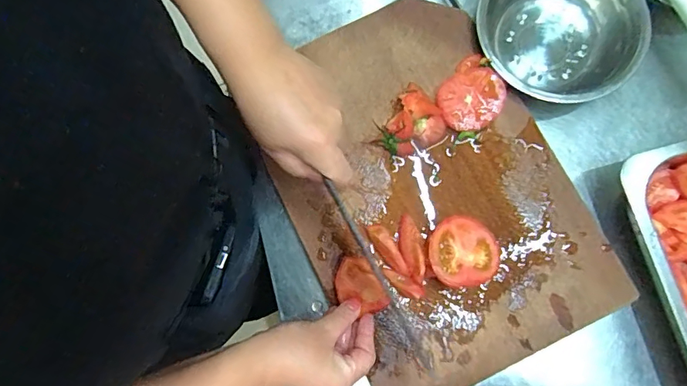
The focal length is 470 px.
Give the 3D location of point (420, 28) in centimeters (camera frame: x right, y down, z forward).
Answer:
(8.6, -18.4, 52.9)

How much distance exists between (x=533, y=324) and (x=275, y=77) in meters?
0.34

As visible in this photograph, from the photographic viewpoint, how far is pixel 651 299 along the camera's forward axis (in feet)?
1.60

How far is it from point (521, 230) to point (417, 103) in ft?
0.56

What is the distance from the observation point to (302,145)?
364 mm

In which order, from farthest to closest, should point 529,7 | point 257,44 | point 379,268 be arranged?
point 529,7
point 379,268
point 257,44

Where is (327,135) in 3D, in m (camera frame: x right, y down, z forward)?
(-0.012, -0.044, 0.365)

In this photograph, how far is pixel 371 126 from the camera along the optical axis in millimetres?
507

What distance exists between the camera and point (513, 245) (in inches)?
18.84

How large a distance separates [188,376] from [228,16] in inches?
10.35

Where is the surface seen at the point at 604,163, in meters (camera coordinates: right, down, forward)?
(0.290, -0.033, 0.525)

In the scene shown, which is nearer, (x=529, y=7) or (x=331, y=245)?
(x=331, y=245)

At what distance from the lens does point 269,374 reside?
378mm

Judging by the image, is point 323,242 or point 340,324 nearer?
point 340,324

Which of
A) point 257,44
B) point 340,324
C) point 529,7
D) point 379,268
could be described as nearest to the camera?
point 257,44

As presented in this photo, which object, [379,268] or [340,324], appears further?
[379,268]

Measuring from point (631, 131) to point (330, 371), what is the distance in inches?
16.57

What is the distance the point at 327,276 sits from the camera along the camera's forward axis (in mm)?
487

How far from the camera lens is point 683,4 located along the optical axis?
47.7cm

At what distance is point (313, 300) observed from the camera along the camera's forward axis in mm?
511

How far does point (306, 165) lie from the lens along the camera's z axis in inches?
15.09

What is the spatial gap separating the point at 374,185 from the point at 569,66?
26.9 centimetres

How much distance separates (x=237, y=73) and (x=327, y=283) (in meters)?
0.23
